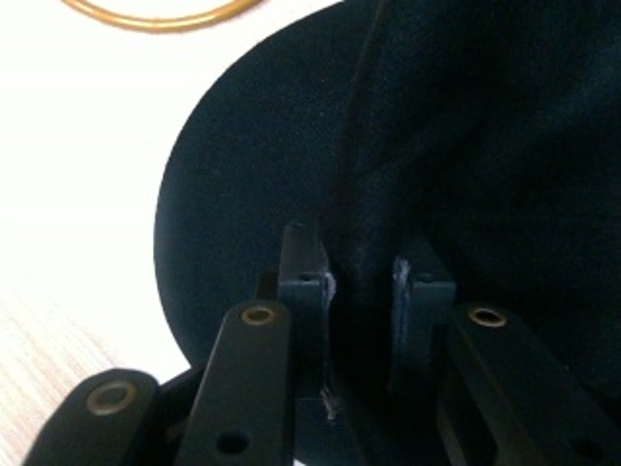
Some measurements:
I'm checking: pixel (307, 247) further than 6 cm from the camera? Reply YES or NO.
YES
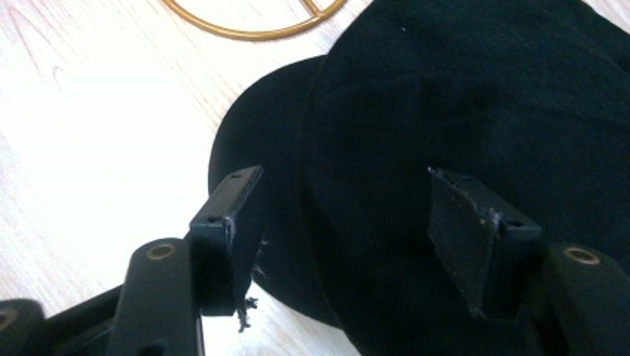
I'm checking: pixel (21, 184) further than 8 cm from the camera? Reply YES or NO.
YES
